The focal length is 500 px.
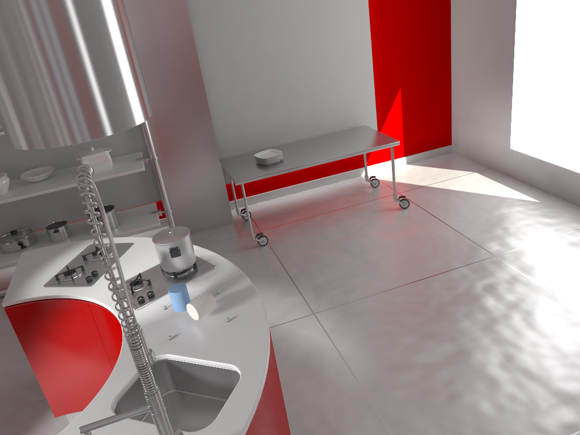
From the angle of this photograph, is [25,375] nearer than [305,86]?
Yes

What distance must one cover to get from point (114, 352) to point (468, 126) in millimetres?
4532

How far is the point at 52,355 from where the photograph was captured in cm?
269

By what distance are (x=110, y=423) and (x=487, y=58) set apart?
16.1 ft

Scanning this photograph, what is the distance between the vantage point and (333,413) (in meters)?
2.72

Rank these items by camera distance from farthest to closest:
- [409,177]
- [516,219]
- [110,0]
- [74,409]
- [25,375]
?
[409,177]
[516,219]
[25,375]
[74,409]
[110,0]

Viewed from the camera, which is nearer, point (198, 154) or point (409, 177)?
point (198, 154)

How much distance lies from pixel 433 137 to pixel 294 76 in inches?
78.9

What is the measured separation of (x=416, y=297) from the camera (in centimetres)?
355

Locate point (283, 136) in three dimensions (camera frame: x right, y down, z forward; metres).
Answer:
(-0.06, -0.81, 5.00)

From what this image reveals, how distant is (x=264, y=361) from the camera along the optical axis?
1856mm

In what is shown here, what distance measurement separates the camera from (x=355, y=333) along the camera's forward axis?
329 centimetres

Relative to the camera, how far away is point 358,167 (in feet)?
18.8

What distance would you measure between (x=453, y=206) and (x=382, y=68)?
1719mm

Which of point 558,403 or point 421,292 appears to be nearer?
point 558,403

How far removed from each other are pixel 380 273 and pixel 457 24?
306cm

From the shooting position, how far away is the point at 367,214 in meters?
4.85

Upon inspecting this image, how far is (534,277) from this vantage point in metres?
3.56

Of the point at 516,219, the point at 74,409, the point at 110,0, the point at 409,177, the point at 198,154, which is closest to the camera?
the point at 110,0

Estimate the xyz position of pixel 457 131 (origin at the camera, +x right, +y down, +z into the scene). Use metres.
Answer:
(1.95, -1.00, 5.84)

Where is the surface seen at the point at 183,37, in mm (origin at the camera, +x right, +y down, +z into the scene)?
(-919, -1552, 4323)

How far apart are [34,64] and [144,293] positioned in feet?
3.61

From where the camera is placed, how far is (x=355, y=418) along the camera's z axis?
2663mm
